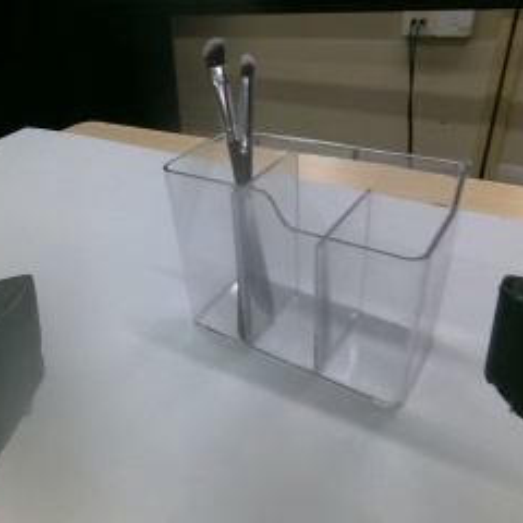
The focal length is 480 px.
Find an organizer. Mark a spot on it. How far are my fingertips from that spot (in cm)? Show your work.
Where the fingertips would meet: at (258, 288), depth ≈ 11.2 cm
Organizer: at (312, 245), depth ≈ 19.8 cm
Forward = object depth - fingertip depth = 19.8 - 11.2 = 8.6 cm
Right of the fingertips ≈ 2.9 cm
Down from the fingertips ≈ -1.3 cm
Distance = sqrt(forward^2 + right^2 + down^2) = sqrt(8.6^2 + 2.9^2 + (-1.3)^2) = 9.2 cm
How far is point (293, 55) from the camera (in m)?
1.485
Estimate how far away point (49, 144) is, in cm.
57.8
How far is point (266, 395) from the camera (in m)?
0.235
